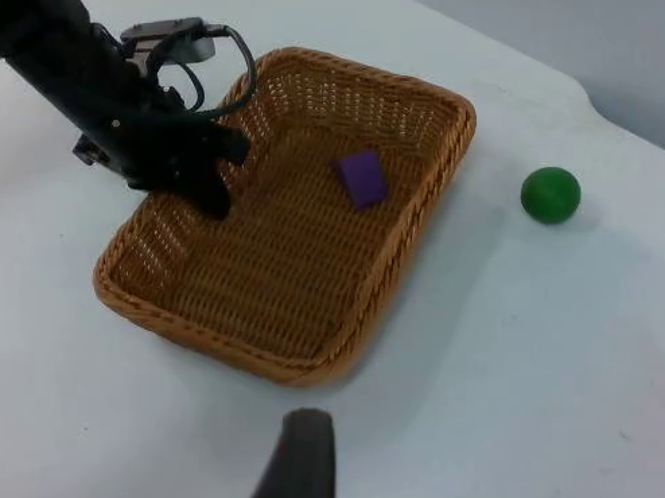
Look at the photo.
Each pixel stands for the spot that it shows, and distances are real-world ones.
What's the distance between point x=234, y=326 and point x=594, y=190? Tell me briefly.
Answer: They're about 13in apart.
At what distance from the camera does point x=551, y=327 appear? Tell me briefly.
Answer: Estimated at 24in.
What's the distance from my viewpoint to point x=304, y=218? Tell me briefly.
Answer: 27in or so.
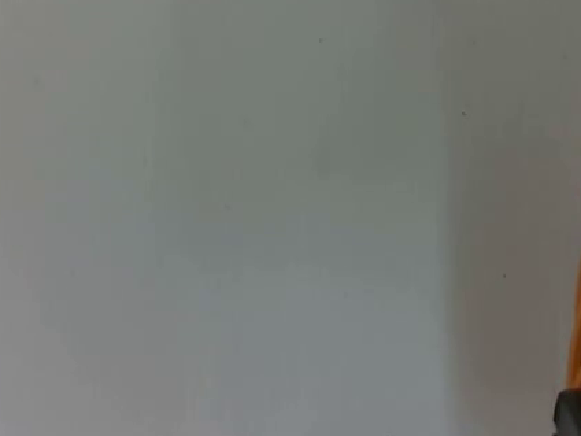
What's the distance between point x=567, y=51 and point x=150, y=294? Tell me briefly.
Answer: They're about 6in apart.
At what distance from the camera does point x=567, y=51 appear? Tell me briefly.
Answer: Estimated at 11in.
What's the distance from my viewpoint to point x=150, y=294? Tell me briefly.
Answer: 9in or so.
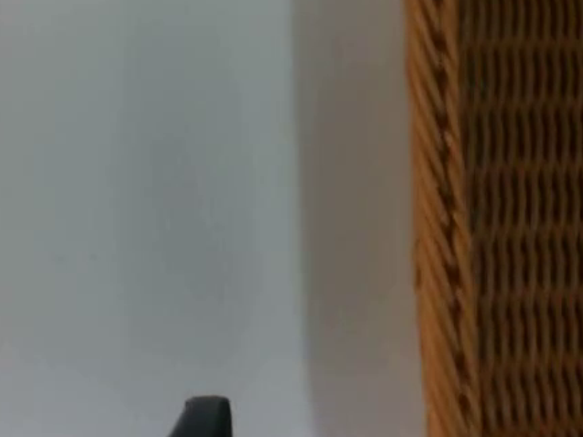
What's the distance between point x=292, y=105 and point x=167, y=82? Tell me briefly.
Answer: They're about 2in apart.
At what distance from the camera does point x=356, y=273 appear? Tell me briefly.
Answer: Estimated at 12in.
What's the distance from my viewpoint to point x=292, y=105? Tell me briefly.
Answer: 13in or so.
